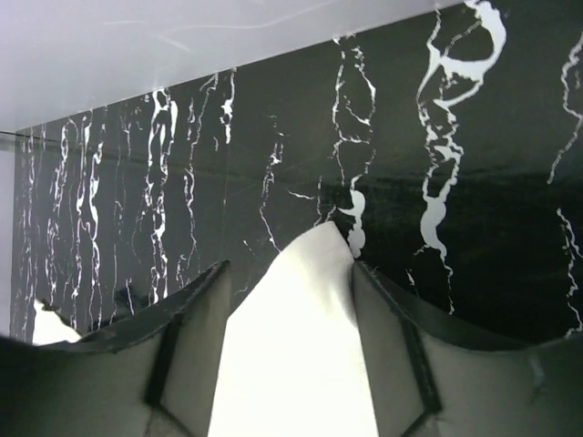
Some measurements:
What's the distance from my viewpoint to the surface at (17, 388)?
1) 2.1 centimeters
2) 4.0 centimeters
2
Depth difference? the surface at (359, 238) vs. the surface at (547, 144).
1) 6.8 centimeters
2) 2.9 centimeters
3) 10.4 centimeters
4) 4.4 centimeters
4
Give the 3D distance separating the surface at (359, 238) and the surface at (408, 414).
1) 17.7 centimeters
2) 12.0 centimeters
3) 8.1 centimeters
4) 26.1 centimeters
3
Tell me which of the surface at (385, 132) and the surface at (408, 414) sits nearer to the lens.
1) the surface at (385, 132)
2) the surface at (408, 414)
2
